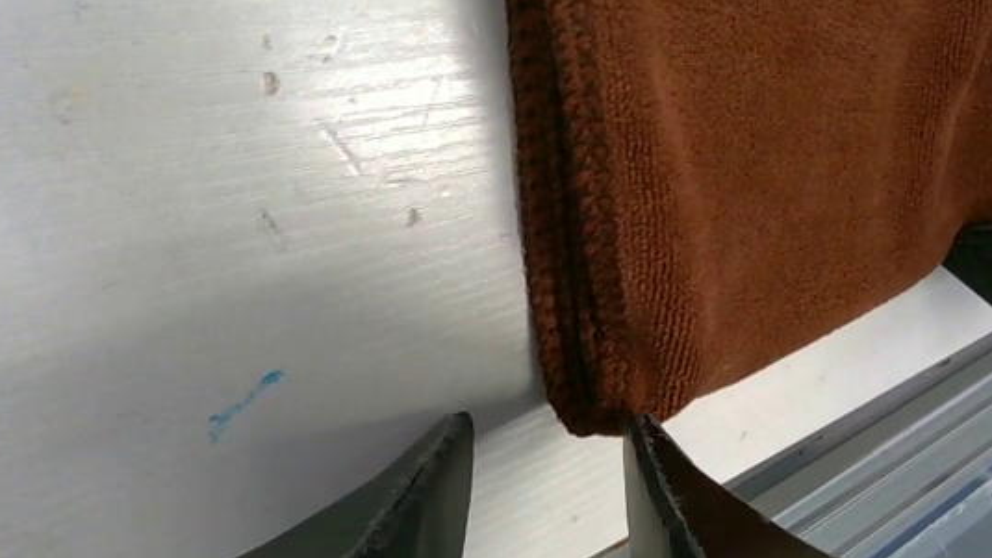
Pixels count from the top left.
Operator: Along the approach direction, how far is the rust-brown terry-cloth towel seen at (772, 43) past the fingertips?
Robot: about 54 millimeters
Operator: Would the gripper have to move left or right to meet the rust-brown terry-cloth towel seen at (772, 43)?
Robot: right
